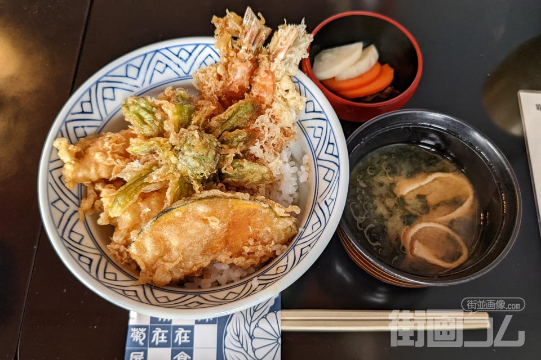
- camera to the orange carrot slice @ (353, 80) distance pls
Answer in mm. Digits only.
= 348
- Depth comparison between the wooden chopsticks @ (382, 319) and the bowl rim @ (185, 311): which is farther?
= wooden chopsticks
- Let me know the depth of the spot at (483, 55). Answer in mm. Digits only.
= 408
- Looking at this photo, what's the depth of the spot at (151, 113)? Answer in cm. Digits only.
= 27.7
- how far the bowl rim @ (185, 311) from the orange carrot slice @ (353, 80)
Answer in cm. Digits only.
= 21.2
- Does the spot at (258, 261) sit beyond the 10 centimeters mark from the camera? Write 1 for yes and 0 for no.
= 1
